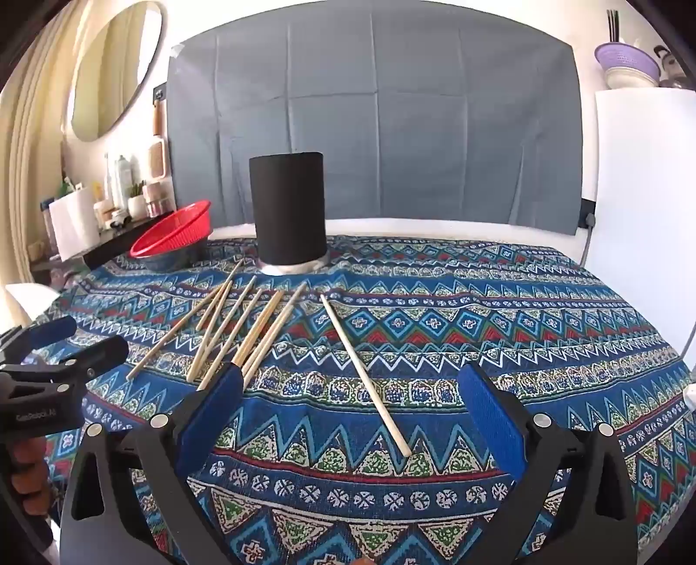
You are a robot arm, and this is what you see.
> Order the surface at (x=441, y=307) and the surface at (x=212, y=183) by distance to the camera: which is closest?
the surface at (x=441, y=307)
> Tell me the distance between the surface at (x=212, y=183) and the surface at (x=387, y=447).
28.5 in
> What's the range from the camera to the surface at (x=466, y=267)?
14.4 in
